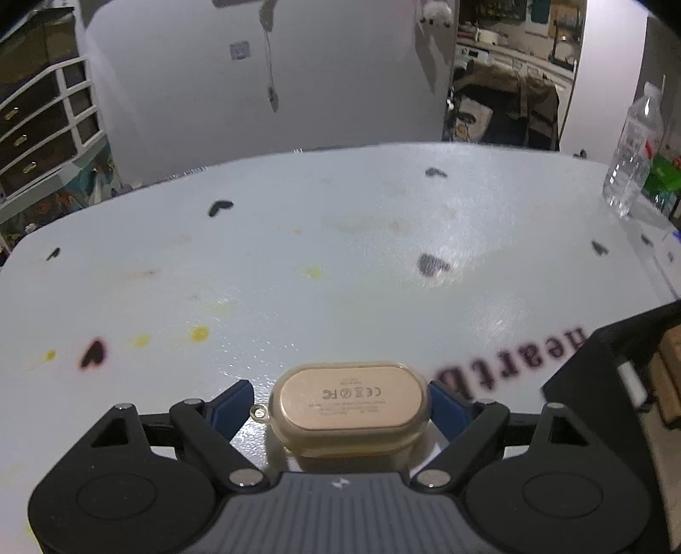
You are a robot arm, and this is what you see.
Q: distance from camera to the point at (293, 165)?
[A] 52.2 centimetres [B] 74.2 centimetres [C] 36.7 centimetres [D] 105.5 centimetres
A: C
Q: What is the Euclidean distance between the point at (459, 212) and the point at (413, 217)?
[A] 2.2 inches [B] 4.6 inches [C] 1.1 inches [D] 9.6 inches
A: A
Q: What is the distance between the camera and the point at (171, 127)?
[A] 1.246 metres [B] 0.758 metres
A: B
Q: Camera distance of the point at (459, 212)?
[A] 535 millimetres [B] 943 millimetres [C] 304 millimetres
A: C
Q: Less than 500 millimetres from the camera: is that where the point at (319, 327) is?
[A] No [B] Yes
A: B
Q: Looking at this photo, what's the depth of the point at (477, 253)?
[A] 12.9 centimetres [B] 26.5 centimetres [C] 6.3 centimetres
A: B
